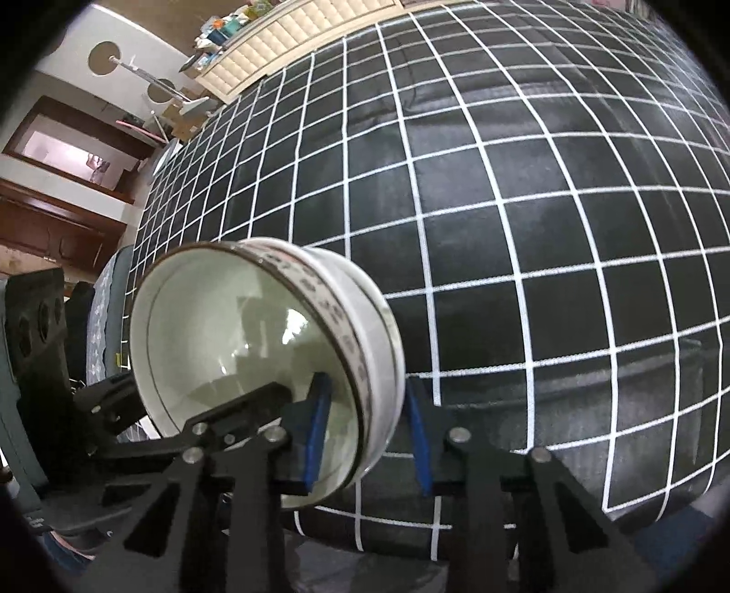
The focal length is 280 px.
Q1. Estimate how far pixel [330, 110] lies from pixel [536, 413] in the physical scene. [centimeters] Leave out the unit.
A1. 30.1

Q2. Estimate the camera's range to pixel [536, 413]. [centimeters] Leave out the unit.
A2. 11.8

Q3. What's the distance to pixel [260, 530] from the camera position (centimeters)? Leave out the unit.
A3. 4.3

